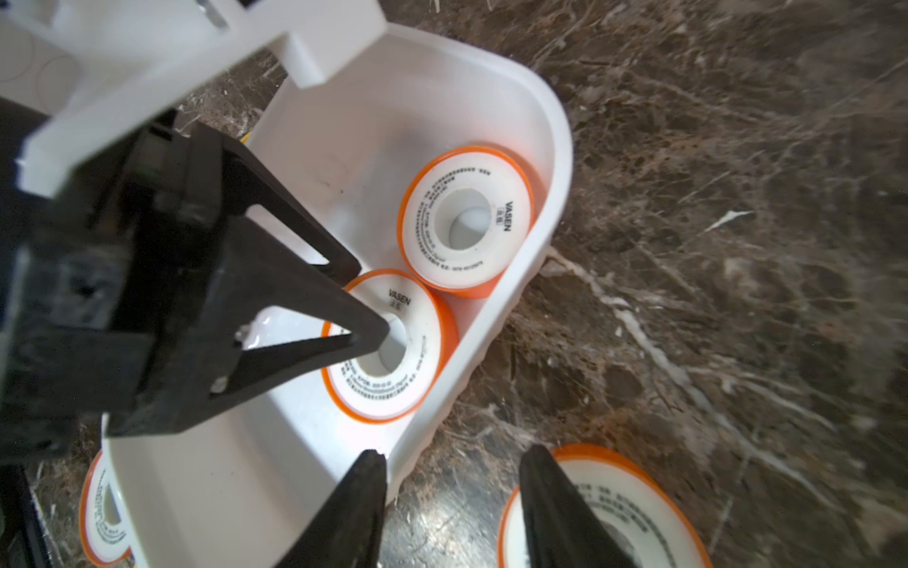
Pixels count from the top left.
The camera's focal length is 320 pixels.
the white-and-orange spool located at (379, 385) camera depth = 15.7 cm.
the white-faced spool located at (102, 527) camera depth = 21.1 cm.
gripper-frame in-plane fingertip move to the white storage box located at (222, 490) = 12.7 cm left, then 8.5 cm down.
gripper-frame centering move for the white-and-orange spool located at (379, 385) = 3.7 cm left, then 2.5 cm down.
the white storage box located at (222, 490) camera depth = 17.4 cm.
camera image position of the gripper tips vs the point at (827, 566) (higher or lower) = Higher.
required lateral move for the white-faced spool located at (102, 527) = Left.
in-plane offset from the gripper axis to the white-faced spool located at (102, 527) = 23.4 cm left, then 14.2 cm down.
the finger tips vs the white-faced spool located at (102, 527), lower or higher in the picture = Higher.
